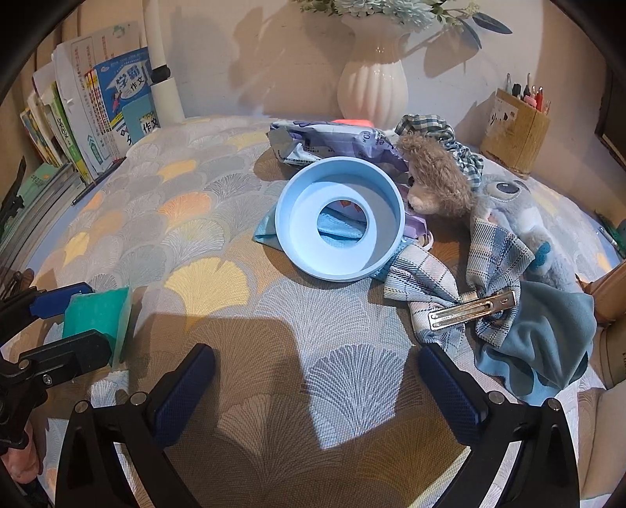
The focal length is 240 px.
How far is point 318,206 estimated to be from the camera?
13.5 cm

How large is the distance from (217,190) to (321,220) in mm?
109

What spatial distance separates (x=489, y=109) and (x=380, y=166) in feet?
1.012

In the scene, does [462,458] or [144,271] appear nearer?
[462,458]

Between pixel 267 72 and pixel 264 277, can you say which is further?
pixel 267 72

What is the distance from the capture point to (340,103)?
0.831ft

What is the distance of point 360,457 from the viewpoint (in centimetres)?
8.0

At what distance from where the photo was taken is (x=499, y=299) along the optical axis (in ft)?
0.308

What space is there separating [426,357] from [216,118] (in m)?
0.408

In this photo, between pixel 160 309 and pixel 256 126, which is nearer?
pixel 160 309

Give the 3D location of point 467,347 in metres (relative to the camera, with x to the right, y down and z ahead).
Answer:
(0.081, 0.038, 0.107)

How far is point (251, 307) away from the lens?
12.4 cm

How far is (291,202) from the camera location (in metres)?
0.128

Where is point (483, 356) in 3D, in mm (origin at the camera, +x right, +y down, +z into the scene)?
(90, 43, 101)

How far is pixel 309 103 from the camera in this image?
0.323 metres

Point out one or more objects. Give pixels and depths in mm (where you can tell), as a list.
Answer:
- pen holder [517,129]
- light blue ring-shaped dish [340,219]
- brown plush toy [438,184]: 113 mm
- white vase [372,90]: 210 mm
- metal clip [470,309]: 100 mm
- grey-blue plush [509,207]: 105 mm

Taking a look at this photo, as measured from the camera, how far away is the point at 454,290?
106 millimetres

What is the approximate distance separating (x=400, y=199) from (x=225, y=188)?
151 mm
